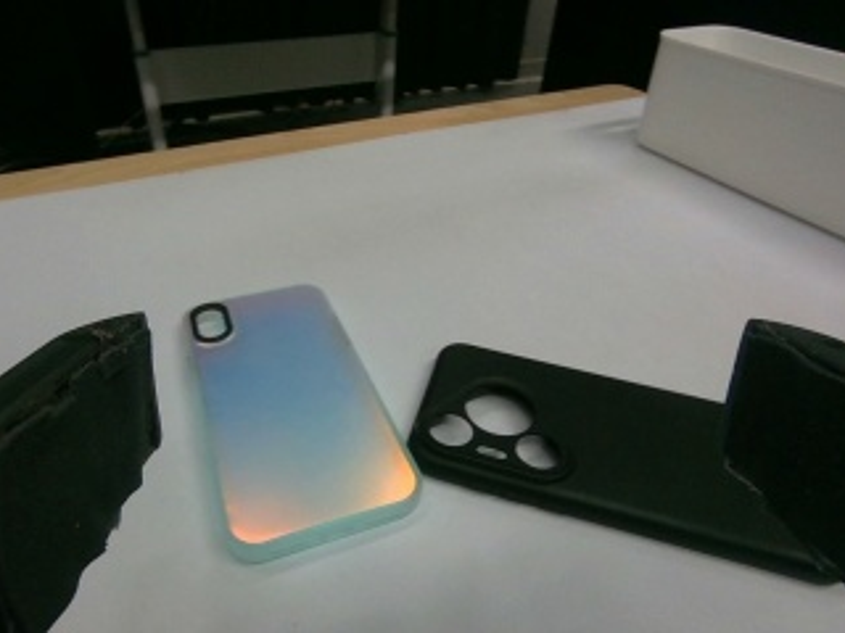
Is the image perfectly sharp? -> No, it looks a little soft and grainy.
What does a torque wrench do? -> It tightens a bolt or nut to a set torque.
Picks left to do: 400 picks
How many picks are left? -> 400 picks
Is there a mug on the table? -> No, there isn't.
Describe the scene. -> Two phone cases, one iridescent and one black, lie on a pale tabletop between dark gripper fingers. A white bin stands at the upper right, and the background beyond the wooden table edge is dark.
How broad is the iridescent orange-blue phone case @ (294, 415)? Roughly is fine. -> 74 mm
